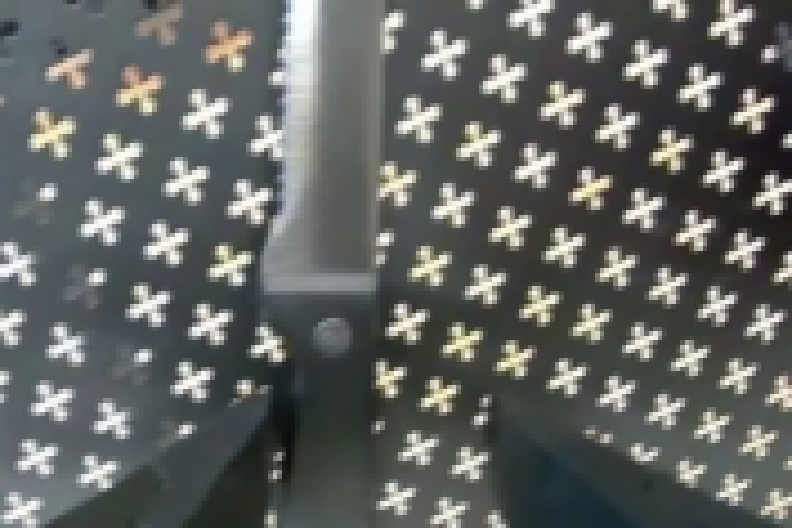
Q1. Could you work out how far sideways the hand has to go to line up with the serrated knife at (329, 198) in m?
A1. 0.010 meters to the left

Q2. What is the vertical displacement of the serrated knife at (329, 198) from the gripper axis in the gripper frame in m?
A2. 0.043 meters up

